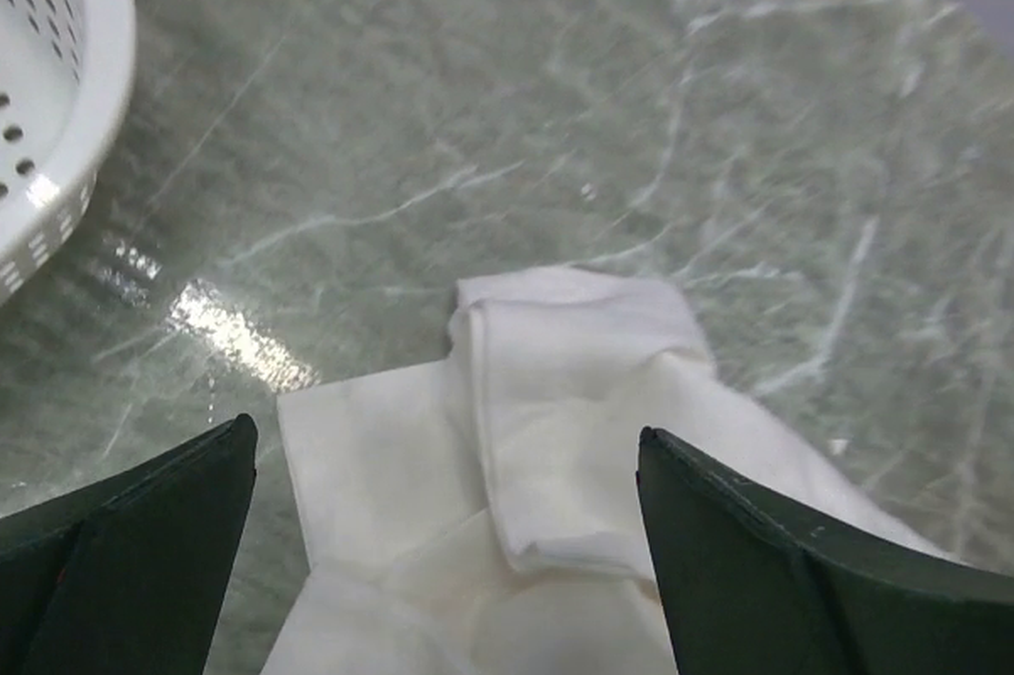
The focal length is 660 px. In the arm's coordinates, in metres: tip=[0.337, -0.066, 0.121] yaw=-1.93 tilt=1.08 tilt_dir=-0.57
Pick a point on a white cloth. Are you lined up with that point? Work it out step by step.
White cloth: at (476, 618)
Where the gripper would land if it went straight down: (353, 449)
Error right in the picture ≈ 0.041 m
Error up in the picture ≈ -0.058 m
Picture right, in the arm's axes = (cos(yaw), sin(yaw)) = (cos(-1.93), sin(-1.93)) = (-0.352, -0.936)
Picture up, in the arm's axes = (-sin(yaw), cos(yaw)) = (0.936, -0.352)
Move = error right × picture right + error up × picture up = 0.041 × (-0.352, -0.936) + (-0.058) × (0.936, -0.352) = (-0.069, -0.018) m
Target = tip + move = (0.337, -0.066) + (-0.069, -0.018) = (0.268, -0.084) m
Length of the move = √((-0.069)² + (-0.018)²) = 0.071 m
Lined up (within 0.02 m)? 0.071 ≥ 0.02, so no
